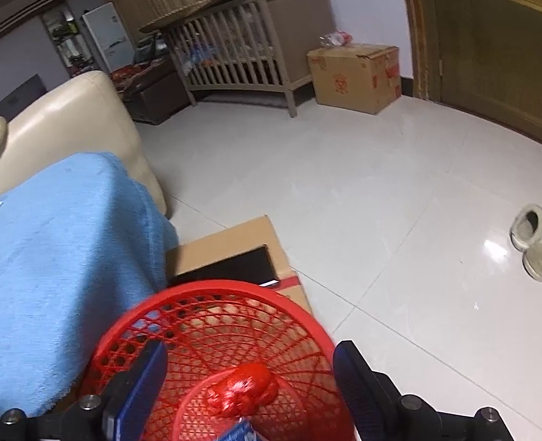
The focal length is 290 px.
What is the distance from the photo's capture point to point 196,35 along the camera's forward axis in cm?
184.1

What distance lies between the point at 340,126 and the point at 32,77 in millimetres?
4402

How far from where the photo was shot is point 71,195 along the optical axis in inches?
15.20

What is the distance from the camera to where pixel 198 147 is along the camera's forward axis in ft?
6.043

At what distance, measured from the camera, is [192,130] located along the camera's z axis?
211.5 cm

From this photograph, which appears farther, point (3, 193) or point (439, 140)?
point (439, 140)

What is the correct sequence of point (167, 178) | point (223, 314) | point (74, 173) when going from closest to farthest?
point (223, 314) → point (74, 173) → point (167, 178)

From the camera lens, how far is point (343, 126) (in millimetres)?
1614

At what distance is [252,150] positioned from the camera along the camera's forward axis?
1624mm

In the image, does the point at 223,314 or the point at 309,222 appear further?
the point at 309,222

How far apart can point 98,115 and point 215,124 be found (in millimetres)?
1346

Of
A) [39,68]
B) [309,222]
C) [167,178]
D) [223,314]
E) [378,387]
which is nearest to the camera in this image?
[378,387]

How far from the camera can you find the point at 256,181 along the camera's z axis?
1.390 m

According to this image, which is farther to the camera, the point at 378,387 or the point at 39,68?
the point at 39,68

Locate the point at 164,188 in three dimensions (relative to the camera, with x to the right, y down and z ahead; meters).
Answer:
(-0.594, -0.194, 1.578)

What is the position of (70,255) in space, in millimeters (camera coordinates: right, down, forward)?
(-219, 31, 266)

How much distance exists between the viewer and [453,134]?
1.368m

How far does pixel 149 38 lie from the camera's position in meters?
3.056

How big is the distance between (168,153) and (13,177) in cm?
133.3

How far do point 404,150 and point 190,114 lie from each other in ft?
6.044

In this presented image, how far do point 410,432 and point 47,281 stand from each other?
33.8 cm

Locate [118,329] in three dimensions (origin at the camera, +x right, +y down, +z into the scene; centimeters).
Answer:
(-14.3, 9.9, 23.5)

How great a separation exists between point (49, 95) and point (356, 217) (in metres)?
1.148
